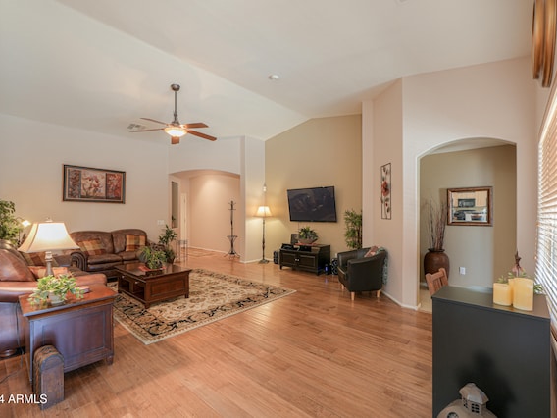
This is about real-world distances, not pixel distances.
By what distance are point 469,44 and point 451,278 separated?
368 cm

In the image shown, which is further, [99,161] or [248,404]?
[99,161]

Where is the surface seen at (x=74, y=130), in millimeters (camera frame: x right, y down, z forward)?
(-4350, -1685, 6366)

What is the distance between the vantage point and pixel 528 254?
3.30m

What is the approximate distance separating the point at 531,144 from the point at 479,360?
10.0 ft

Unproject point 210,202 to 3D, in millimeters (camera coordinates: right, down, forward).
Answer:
(-2276, -214, 9825)

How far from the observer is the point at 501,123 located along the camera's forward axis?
3.48 meters

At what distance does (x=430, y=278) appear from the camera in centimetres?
235

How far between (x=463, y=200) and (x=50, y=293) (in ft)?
18.5

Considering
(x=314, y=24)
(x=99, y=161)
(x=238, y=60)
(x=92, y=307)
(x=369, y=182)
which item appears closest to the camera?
(x=92, y=307)

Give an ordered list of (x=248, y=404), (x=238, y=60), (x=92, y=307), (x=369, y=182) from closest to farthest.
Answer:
1. (x=248, y=404)
2. (x=92, y=307)
3. (x=238, y=60)
4. (x=369, y=182)

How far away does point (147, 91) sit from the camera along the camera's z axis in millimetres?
5165

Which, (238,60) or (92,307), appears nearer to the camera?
(92,307)

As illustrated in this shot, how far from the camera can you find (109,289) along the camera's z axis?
2.90 metres

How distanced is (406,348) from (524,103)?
126 inches

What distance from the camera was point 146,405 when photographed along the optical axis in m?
2.19

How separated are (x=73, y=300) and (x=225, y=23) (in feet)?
10.5

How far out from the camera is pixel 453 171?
193 inches

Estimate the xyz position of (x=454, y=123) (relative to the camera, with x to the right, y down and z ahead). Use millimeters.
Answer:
(2383, -1159, 3796)

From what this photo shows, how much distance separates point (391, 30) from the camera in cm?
322

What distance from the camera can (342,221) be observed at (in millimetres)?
6564

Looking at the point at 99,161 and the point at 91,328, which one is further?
the point at 99,161

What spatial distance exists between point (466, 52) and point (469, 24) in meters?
0.54
